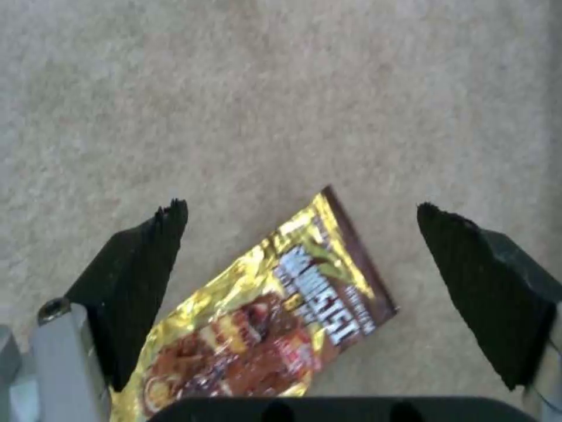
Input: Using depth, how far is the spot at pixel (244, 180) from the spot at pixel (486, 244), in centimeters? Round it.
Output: 15 centimeters
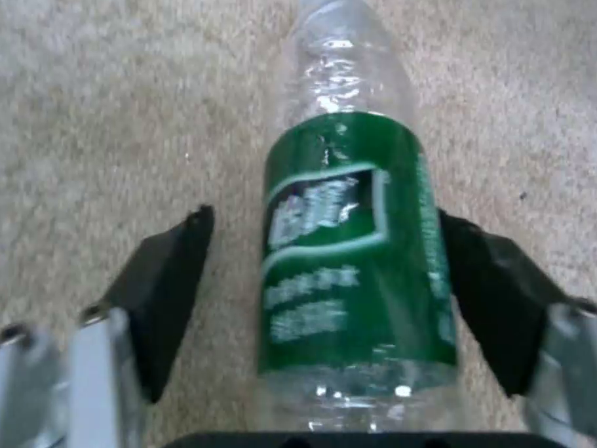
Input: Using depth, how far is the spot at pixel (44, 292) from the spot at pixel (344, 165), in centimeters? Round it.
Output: 11 centimeters
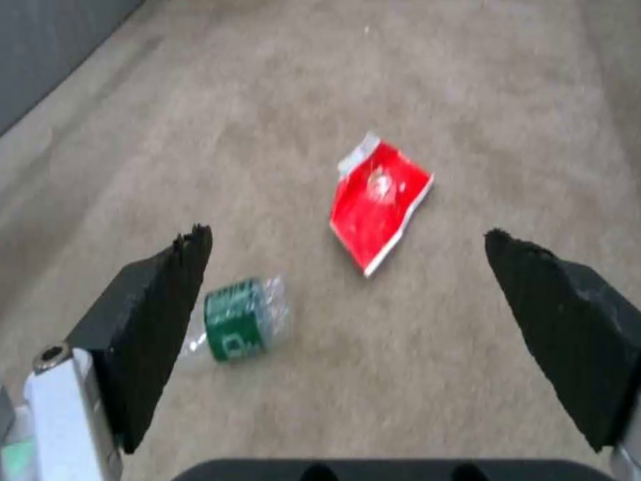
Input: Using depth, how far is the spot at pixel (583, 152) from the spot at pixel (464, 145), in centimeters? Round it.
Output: 16 centimeters
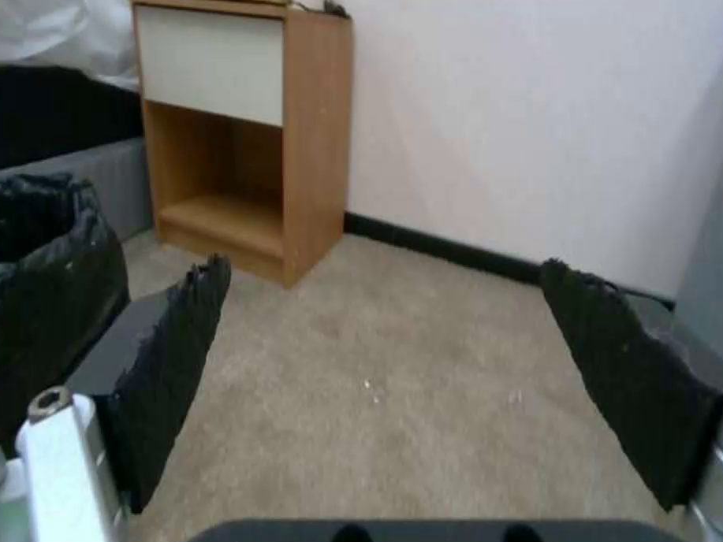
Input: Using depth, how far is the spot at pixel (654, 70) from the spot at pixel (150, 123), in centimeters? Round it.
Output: 111 centimeters
